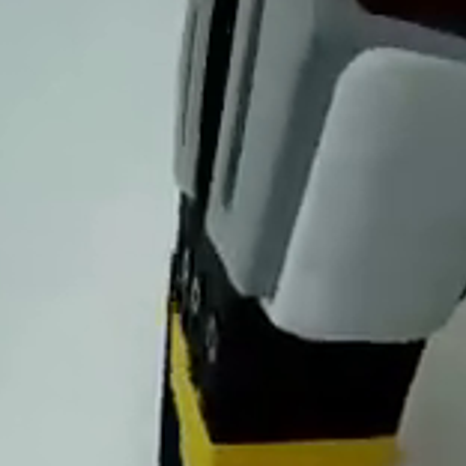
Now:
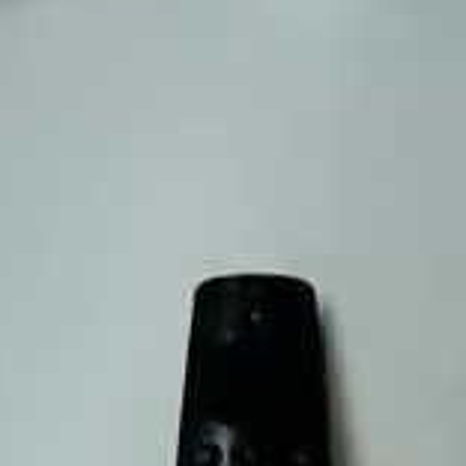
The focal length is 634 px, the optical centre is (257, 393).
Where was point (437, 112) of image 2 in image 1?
hidden
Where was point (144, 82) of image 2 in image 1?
[87, 44]
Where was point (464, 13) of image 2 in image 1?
hidden
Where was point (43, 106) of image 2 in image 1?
out of view
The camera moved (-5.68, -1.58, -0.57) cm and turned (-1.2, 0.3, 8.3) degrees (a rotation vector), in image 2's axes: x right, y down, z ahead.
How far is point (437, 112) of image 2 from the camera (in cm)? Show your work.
Same point in image 1: hidden, so can't triangulate
Estimated depth ≈ 24.6 cm
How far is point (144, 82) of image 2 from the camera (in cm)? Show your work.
Same point in image 1: (87, 44)
Lens distortion: too large to triangulate
Estimated depth ≈ 27.7 cm
